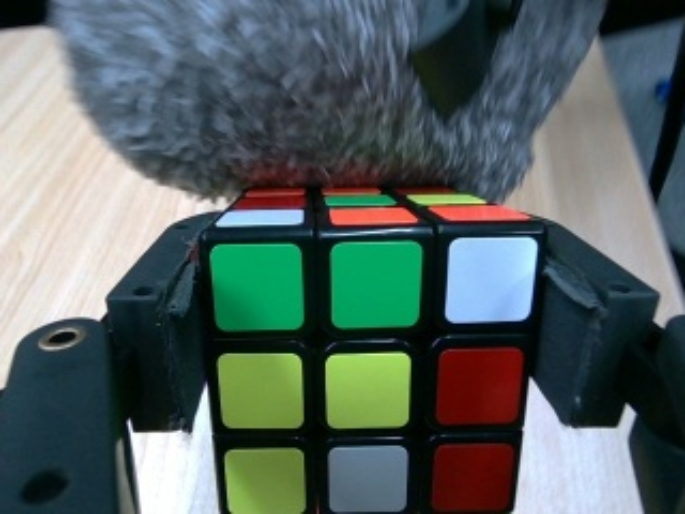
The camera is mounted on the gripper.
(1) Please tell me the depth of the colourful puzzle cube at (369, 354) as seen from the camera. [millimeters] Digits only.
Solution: 80
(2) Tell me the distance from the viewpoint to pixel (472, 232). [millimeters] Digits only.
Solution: 76
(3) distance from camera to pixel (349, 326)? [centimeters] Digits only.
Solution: 7.9
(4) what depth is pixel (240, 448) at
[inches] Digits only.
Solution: 3.3
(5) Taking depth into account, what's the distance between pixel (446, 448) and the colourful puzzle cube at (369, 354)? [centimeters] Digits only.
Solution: 2.4
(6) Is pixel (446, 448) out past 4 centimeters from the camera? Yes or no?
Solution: Yes.
